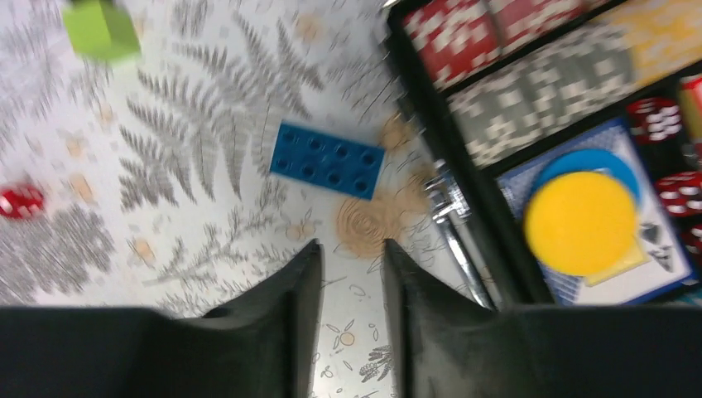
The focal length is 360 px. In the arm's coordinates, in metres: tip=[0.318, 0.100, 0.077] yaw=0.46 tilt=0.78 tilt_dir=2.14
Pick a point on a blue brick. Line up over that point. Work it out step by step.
Blue brick: at (337, 163)
Where the gripper would land: (366, 220)
Error right in the picture: about -0.016 m
Error up in the picture: about 0.035 m
Picture right, in the arm's axes = (cos(yaw), sin(yaw)) = (cos(0.46), sin(0.46)) = (0.896, 0.444)
Picture up, in the arm's axes = (-sin(yaw), cos(yaw)) = (-0.444, 0.896)
Move = error right * picture right + error up * picture up = -0.016 * (0.896, 0.444) + 0.035 * (-0.444, 0.896) = (-0.030, 0.024) m
Goal = tip + move = (0.318, 0.100) + (-0.030, 0.024) = (0.288, 0.124) m
Distance to move = sqrt((-0.030)^2 + 0.024^2) = 0.038 m
Already lined up (within 0.02 m)? 0.038 >= 0.02, so no
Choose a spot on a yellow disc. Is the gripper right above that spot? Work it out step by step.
Yellow disc: at (581, 211)
Where the gripper would land: (366, 220)
Error right in the picture: about 0.105 m
Error up in the picture: about 0.012 m
Picture right, in the arm's axes = (cos(yaw), sin(yaw)) = (cos(0.46), sin(0.46)) = (0.896, 0.444)
Picture up, in the arm's axes = (-sin(yaw), cos(yaw)) = (-0.444, 0.896)
Move = error right * picture right + error up * picture up = 0.105 * (0.896, 0.444) + 0.012 * (-0.444, 0.896) = (0.089, 0.057) m
Goal = tip + move = (0.318, 0.100) + (0.089, 0.057) = (0.407, 0.157) m
Distance to move = sqrt(0.089^2 + 0.057^2) = 0.106 m
Lined up (within 0.02 m)? 0.106 >= 0.02, so no
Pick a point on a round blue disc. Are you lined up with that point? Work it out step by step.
Round blue disc: at (600, 161)
Where the gripper would land: (366, 220)
Error right in the picture: about 0.115 m
Error up in the picture: about 0.034 m
Picture right, in the arm's axes = (cos(yaw), sin(yaw)) = (cos(0.46), sin(0.46)) = (0.896, 0.444)
Picture up, in the arm's axes = (-sin(yaw), cos(yaw)) = (-0.444, 0.896)
Move = error right * picture right + error up * picture up = 0.115 * (0.896, 0.444) + 0.034 * (-0.444, 0.896) = (0.088, 0.082) m
Goal = tip + move = (0.318, 0.100) + (0.088, 0.082) = (0.406, 0.182) m
Distance to move = sqrt(0.088^2 + 0.082^2) = 0.120 m
Lined up (within 0.02 m)? 0.120 >= 0.02, so no
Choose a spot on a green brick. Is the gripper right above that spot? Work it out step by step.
Green brick: at (98, 25)
Where the gripper would land: (366, 220)
Error right in the picture: about -0.148 m
Error up in the picture: about 0.114 m
Picture right, in the arm's axes = (cos(yaw), sin(yaw)) = (cos(0.46), sin(0.46)) = (0.896, 0.444)
Picture up, in the arm's axes = (-sin(yaw), cos(yaw)) = (-0.444, 0.896)
Move = error right * picture right + error up * picture up = -0.148 * (0.896, 0.444) + 0.114 * (-0.444, 0.896) = (-0.183, 0.036) m
Goal = tip + move = (0.318, 0.100) + (-0.183, 0.036) = (0.135, 0.136) m
Distance to move = sqrt((-0.183)^2 + 0.036^2) = 0.187 m
Lined up (within 0.02 m)? 0.187 >= 0.02, so no
